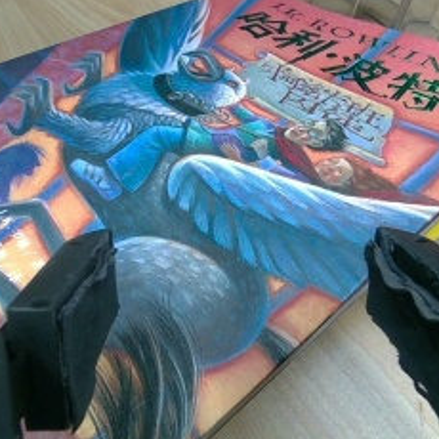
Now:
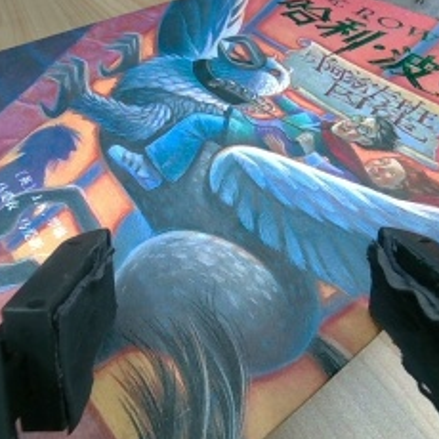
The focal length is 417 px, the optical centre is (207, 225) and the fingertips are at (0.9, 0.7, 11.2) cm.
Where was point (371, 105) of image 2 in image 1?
[322, 110]
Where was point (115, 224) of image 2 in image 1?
[77, 233]
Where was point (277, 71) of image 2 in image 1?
[234, 82]
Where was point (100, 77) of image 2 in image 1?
[64, 95]
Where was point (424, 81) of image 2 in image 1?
[373, 84]
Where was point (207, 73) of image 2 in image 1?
[167, 87]
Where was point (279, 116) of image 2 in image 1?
[235, 125]
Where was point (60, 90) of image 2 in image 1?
[25, 109]
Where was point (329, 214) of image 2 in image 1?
[280, 213]
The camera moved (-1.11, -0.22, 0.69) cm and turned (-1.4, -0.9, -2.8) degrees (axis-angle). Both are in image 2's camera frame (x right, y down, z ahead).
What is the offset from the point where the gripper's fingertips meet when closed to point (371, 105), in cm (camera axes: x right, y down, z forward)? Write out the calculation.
In image 1: (322, 110)
Lens distortion: small
With the camera's turn undone = (322, 110) rotated by (1.4, 0.9, 2.8) degrees = (336, 104)
Shift in x = 336 - 371 = -35 px
Pixels from centre = 336 - 207 = 129 px
Depth = (focal length · move right - pixels from centre · move ahead) / shift = (417 · (-1.11) - 129 · 0.69) / (-35) = (-462.87 - 89.01) / (-35) = -551.88 / (-35) = 15.8 cm
Right of the camera = (x - centre x) · depth / focal length = (371 - 207) · 15.8 / 417 = 6.2 cm
Down from the camera = (y - centre y) · depth / focal length = (105 - 225) · 15.8 / 417 = -4.5 cm
From the fingertips = (right, down, depth) - fingertips = (6.2, -4.5, 15.8) - (0.9, 0.7, 11.2) = (5.3, -5.2, 4.6) cm
Would the fingertips close on that exact spot? no
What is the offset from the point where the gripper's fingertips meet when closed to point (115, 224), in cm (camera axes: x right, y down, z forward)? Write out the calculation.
In image 1: (77, 233)
Lens distortion: small
With the camera's turn undone = (77, 233) rotated by (1.4, 0.9, 2.8) degrees = (84, 217)
Shift in x = 84 - 115 = -31 px
Pixels from centre = 84 - 207 = -123 px
Depth = (focal length · move right - pixels from centre · move ahead) / shift = (417 · (-1.11) - (-123) · 0.69) / (-31) = (-462.87 - (-84.87)) / (-31) = -378 / (-31) = 12.2 cm
Right of the camera = (x - centre x) · depth / focal length = (115 - 207) · 12.2 / 417 = -2.7 cm
Down from the camera = (y - centre y) · depth / focal length = (224 - 225) · 12.2 / 417 = 0.0 cm
From the fingertips = (right, down, depth) - fingertips = (-2.7, 0.0, 12.2) - (0.9, 0.7, 11.2) = (-3.6, -0.7, 1.0) cm
Would the fingertips close on that exact spot? maybe
